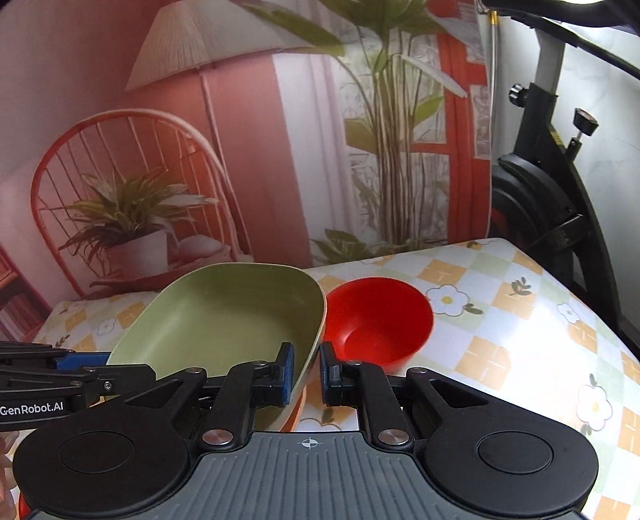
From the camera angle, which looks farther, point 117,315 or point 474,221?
point 474,221

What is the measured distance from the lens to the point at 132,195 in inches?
17.63

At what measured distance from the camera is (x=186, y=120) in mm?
389

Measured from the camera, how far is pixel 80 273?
1.700ft

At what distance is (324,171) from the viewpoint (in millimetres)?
490

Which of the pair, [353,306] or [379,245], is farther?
[379,245]

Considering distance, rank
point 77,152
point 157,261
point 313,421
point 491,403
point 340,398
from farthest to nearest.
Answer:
point 157,261 > point 77,152 > point 313,421 > point 340,398 > point 491,403

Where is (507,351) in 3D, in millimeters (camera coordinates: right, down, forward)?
(221, 79, 267)

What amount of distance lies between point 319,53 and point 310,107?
93 millimetres

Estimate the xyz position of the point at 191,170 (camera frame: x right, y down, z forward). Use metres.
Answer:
(-0.190, -0.179, 0.448)

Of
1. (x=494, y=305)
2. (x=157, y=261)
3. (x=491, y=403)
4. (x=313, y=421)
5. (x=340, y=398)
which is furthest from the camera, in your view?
(x=157, y=261)

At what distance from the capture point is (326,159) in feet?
1.567

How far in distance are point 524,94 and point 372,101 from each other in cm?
36.8

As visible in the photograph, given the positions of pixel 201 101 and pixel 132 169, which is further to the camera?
pixel 132 169

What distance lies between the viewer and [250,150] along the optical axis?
1.464 ft

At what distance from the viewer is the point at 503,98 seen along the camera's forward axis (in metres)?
0.665

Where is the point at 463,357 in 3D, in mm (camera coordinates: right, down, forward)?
(167, 84, 278)

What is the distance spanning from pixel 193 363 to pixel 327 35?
0.472 metres

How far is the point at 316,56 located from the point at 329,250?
35.9cm

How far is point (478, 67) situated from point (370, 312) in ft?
1.631

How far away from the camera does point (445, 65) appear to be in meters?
0.382

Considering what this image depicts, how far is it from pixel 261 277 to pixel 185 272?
415 mm

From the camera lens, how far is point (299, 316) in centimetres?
18.6
